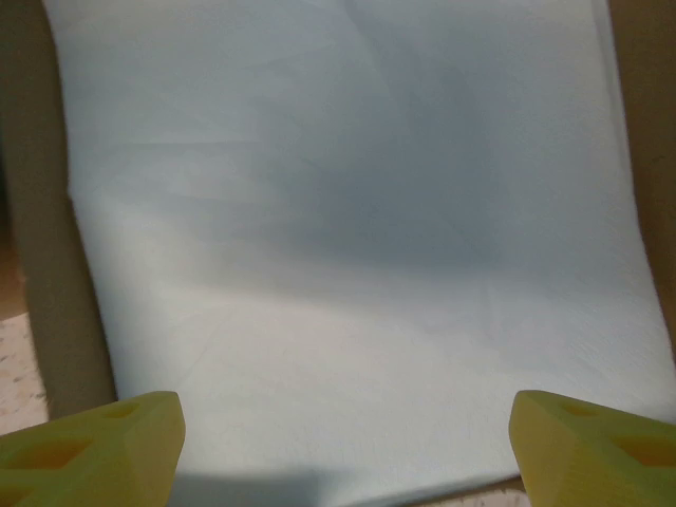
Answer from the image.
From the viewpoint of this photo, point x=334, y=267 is 14.7 centimetres away.
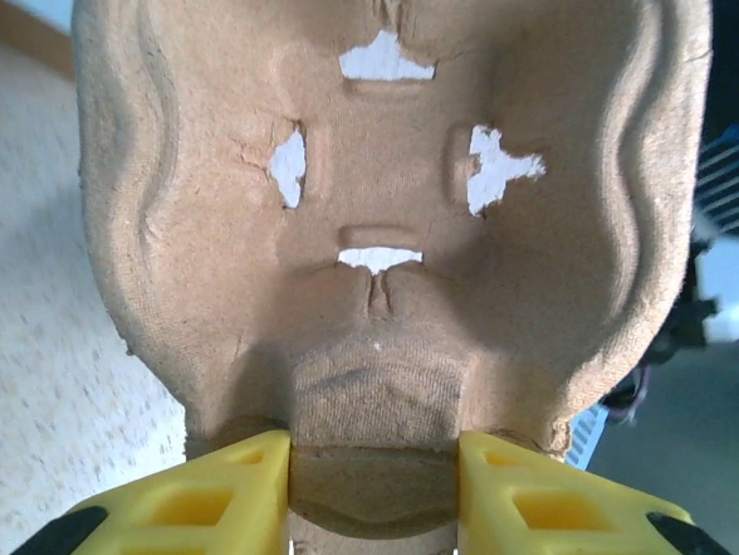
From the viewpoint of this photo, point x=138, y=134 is 8.1 centimetres away.
